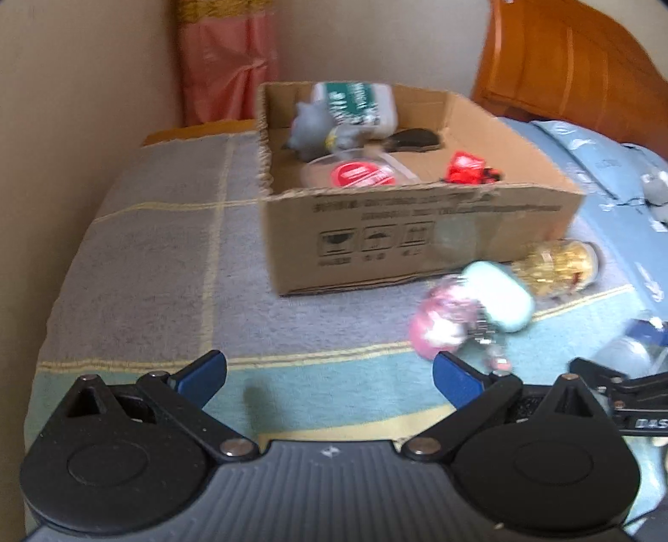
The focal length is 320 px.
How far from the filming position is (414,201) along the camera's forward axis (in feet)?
0.54

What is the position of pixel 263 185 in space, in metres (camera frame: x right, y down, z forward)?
(-0.034, -0.042, 0.150)

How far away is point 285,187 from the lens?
25.4 cm

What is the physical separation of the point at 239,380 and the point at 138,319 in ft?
0.27

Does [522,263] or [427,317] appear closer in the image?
[427,317]

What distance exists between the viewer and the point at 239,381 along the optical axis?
0.533ft

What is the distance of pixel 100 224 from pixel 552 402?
0.33 m

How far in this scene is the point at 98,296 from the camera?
0.599ft

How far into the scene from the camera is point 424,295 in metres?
0.21

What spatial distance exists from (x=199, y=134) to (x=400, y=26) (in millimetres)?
863

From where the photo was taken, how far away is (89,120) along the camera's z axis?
0.28 meters

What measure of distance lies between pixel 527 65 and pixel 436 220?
41.04 inches

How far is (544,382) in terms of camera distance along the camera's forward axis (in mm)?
170

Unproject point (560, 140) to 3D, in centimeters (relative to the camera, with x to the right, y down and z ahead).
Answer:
(73.9, -43.1, 78.1)

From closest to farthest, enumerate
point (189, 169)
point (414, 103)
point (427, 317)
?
point (427, 317) < point (189, 169) < point (414, 103)

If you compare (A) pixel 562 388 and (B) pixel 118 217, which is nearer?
(A) pixel 562 388

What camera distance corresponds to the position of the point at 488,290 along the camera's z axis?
0.642 feet

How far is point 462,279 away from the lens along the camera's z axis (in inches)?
8.20

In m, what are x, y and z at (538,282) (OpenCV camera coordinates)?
(0.158, 0.008, 0.211)

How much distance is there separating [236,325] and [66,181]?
0.28 meters

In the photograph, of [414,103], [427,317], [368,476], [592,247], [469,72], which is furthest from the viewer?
[469,72]

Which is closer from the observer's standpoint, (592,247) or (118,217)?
(592,247)

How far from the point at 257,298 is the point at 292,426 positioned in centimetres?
8.5
